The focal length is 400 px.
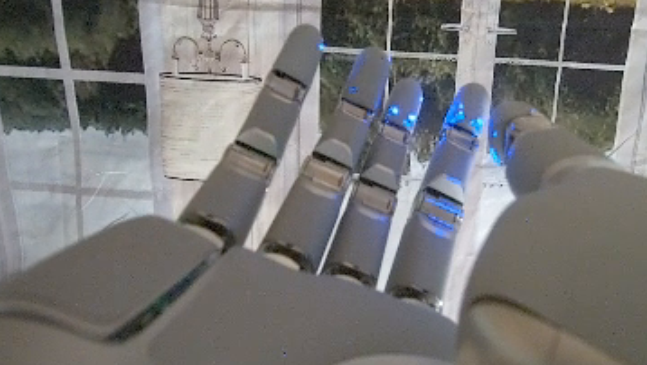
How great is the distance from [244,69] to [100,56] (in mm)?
157

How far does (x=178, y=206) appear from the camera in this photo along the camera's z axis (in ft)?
1.66

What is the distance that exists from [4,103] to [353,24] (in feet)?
1.31

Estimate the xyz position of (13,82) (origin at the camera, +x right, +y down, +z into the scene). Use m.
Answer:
(-0.334, -0.102, 0.499)

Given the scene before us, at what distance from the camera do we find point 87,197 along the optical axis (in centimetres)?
52.2

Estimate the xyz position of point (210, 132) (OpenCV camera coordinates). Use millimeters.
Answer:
(-123, -52, 479)

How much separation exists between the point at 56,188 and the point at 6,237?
0.309 ft

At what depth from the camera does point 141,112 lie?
1.600 ft

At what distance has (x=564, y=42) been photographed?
40.7 cm

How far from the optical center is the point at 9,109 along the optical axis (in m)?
0.51

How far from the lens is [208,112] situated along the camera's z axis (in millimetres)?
475

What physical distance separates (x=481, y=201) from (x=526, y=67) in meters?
0.15

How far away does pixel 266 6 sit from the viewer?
442 mm

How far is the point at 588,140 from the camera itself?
16.62 inches

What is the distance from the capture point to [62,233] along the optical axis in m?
0.54

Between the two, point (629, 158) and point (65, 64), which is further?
point (65, 64)

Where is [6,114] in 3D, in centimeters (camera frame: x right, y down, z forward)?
(-34.9, -7.1, 51.0)

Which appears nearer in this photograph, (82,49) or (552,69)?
(552,69)

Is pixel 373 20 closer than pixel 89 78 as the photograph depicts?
Yes

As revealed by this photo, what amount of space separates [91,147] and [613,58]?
59.9 centimetres

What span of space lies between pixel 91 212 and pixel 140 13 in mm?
224
